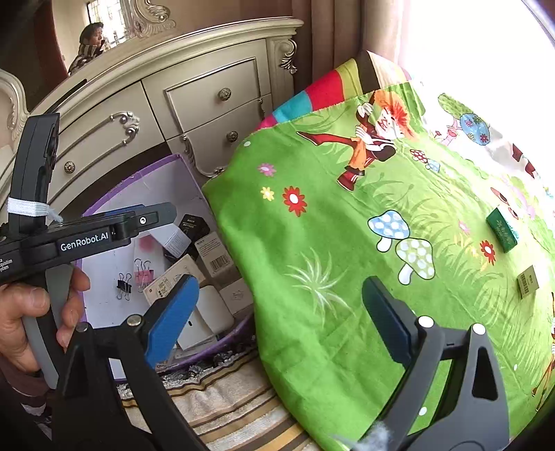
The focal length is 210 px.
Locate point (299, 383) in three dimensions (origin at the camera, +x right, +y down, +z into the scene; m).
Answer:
(0.014, 0.130, 0.128)

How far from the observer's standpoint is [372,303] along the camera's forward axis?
0.094 m

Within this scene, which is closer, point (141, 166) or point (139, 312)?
point (139, 312)

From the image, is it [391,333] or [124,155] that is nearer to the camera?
[391,333]

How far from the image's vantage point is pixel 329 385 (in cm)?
13.3

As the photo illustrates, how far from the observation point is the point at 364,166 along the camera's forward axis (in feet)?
0.959

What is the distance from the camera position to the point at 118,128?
307 mm

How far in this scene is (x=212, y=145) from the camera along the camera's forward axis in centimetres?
45.5

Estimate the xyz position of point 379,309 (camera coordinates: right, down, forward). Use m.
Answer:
(0.046, 0.044, 0.085)

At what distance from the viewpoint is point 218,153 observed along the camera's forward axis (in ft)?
1.562

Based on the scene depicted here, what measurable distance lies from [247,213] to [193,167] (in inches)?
12.23

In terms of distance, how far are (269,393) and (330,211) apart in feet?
0.654

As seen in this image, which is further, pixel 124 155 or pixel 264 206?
pixel 124 155

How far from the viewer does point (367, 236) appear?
22.0 cm

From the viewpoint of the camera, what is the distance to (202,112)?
0.386 m

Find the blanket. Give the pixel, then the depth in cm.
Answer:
[330, 260], 20.9 cm

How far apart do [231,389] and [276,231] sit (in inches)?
6.30

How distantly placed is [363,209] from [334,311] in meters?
0.127
